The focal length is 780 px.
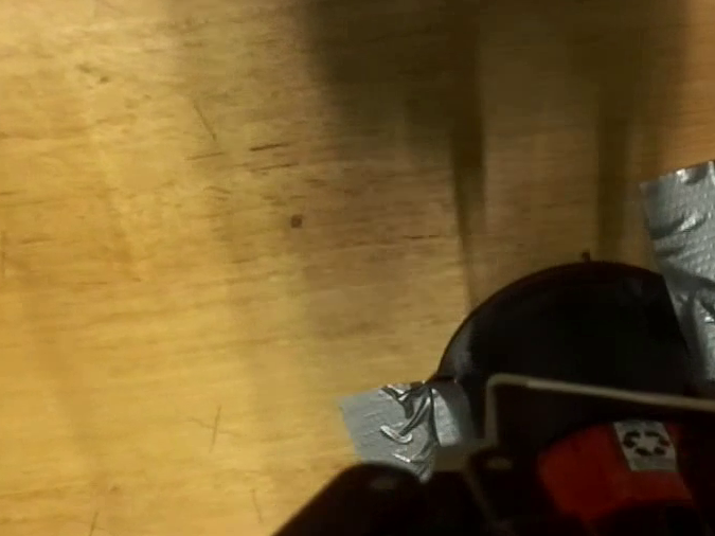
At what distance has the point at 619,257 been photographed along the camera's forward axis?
0.804 feet

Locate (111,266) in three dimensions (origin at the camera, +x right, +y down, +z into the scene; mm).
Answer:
(-76, 0, 259)

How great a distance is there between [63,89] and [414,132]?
10.0 cm

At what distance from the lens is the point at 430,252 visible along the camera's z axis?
24.9 cm

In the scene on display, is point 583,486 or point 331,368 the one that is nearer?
point 583,486

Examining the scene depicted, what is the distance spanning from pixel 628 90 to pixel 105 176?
157 mm

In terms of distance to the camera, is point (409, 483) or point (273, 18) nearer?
point (409, 483)

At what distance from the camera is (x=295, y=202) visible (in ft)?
0.805

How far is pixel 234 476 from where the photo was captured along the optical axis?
11.41 inches

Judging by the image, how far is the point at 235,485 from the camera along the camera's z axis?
292mm

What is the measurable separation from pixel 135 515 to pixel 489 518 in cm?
22.2

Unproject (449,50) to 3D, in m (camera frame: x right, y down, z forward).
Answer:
(0.027, -0.062, 0.223)

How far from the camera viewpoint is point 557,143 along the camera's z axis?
0.231m

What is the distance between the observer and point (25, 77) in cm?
23.7

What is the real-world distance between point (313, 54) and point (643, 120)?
0.323 ft

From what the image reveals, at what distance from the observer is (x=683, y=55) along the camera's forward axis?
8.59 inches

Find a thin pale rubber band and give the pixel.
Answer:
(628, 396)

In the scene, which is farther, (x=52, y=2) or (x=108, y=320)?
(x=108, y=320)
